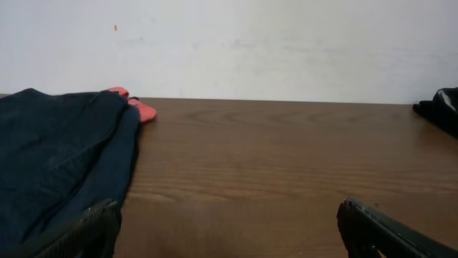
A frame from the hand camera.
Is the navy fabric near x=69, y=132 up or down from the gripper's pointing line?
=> down
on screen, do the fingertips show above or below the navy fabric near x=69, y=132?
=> below
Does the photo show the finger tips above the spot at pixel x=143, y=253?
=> yes
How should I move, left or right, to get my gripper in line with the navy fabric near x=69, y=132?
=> left
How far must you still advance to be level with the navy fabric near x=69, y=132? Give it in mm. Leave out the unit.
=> 257
